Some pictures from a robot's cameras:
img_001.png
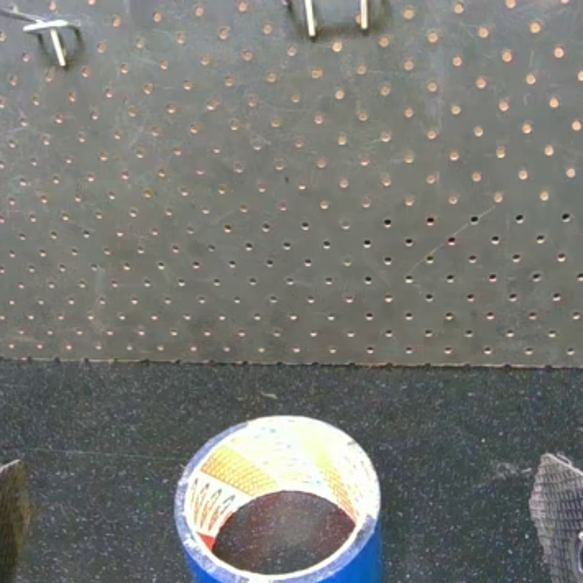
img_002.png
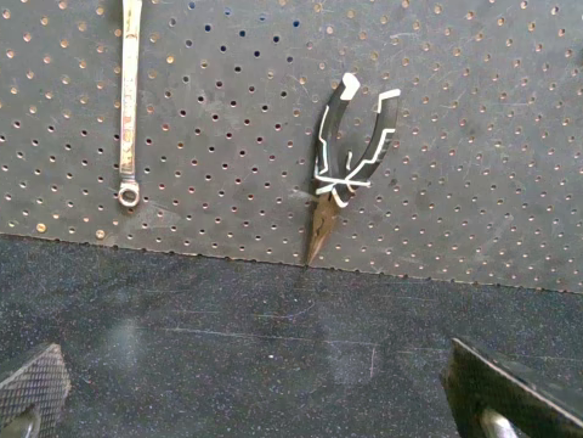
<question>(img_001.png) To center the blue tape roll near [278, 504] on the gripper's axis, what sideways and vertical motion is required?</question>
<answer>0.5 cm left, 15.5 cm down.</answer>
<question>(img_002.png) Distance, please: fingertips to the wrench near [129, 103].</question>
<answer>26.1 cm.</answer>
